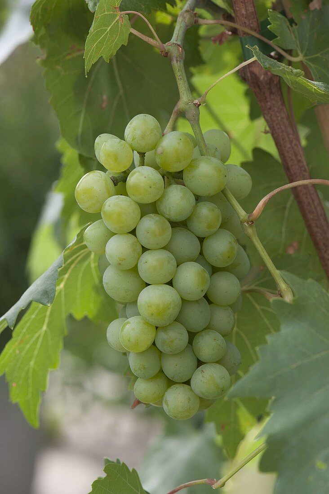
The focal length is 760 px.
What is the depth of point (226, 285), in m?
0.339
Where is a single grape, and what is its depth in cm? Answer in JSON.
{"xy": [159, 304], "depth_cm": 31.9}
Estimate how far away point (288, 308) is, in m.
0.307
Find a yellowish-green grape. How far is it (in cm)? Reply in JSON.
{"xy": [205, 176], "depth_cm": 32.8}
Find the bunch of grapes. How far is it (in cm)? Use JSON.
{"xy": [169, 260], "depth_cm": 32.7}
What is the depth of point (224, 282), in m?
0.339
